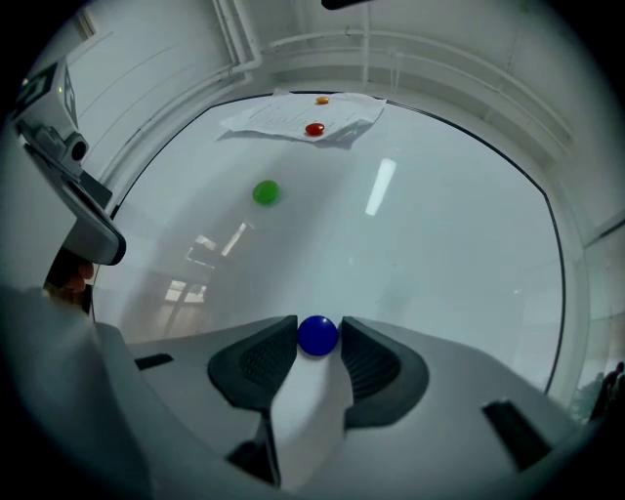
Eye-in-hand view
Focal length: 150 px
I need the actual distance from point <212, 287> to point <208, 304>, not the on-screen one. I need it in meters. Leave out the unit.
0.017
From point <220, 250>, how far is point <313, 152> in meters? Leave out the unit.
0.169
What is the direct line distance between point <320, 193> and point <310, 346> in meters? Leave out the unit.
0.145
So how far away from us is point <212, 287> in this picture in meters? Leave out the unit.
0.130
